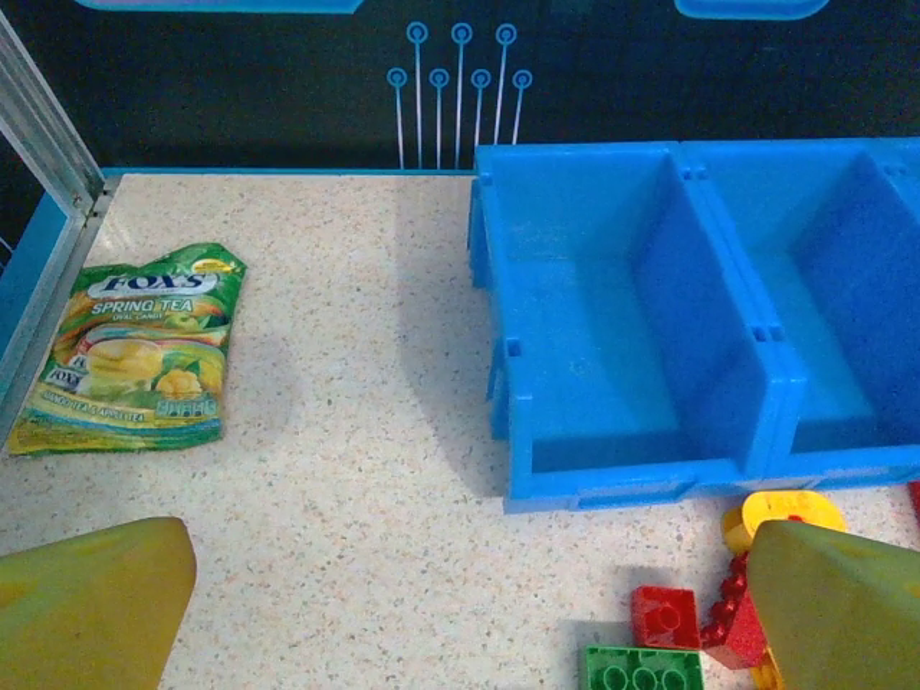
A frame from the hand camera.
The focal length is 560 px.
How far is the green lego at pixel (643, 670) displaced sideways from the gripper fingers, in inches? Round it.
4 inches right
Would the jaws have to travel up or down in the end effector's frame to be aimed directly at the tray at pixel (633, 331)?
Down
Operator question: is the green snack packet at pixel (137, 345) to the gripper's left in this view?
Yes
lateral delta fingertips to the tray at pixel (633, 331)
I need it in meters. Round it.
0.13 meters right
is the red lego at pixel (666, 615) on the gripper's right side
Yes
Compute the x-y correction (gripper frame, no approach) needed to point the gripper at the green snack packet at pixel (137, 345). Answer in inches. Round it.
9 inches left, then 4 inches down
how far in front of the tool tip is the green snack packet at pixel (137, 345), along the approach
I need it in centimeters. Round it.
28 centimeters
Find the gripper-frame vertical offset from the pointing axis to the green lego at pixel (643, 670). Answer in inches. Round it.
9 inches down
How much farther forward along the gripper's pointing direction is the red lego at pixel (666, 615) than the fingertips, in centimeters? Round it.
15 centimeters
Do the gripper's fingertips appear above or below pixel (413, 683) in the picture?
Above
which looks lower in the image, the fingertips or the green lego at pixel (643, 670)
The green lego at pixel (643, 670)
